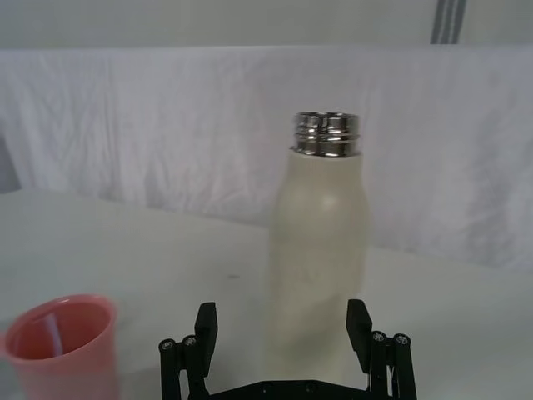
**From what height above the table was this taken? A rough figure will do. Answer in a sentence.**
The camera is at 24 cm.

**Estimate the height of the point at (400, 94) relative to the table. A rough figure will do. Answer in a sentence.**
It's 24 cm up.

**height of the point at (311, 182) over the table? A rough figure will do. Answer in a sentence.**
Its height is 19 cm.

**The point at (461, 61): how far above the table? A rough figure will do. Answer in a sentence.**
It's 29 cm up.

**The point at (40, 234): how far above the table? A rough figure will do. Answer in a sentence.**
It's 0 cm up.

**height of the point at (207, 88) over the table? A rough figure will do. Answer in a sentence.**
It's 24 cm up.

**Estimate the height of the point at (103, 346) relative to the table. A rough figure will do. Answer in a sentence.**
It's 8 cm up.

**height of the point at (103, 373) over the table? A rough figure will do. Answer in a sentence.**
Its height is 5 cm.

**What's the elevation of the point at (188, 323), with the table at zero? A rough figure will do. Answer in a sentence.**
It's 0 cm up.

